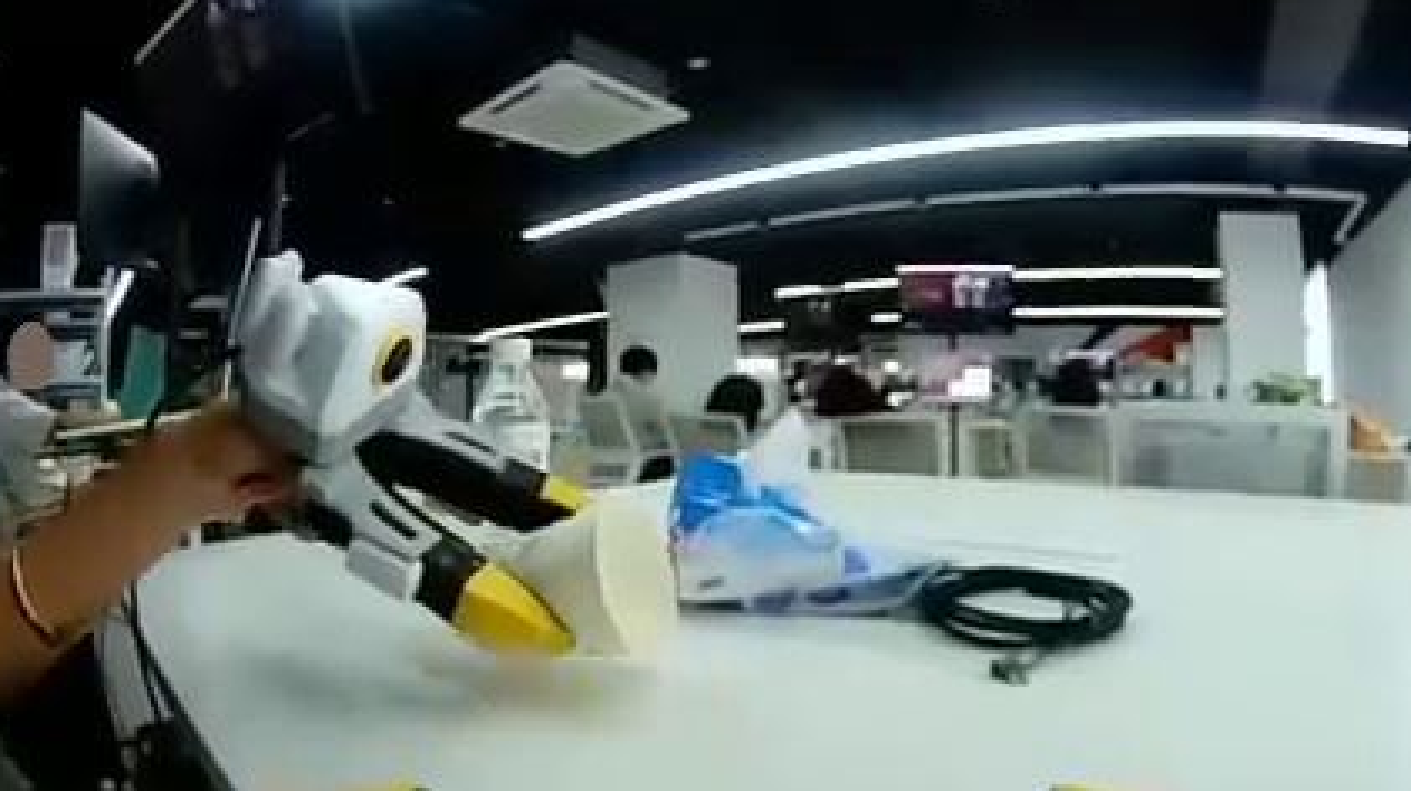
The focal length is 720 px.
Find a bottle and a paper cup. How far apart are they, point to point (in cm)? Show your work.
Bottle: pixel (511, 413), depth ≈ 53.0 cm
Paper cup: pixel (601, 564), depth ≈ 29.0 cm
Gap in the image plane ≈ 14.0 cm
Depth gap = 53.0 - 29.0 = 24.0 cm
Total distance = √(gap in the image plane² + depth gap²) = √(14.0² + 24.0²) = 27.8 cm
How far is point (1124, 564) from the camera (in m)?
0.52
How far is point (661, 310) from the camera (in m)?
5.03
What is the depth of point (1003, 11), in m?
2.86
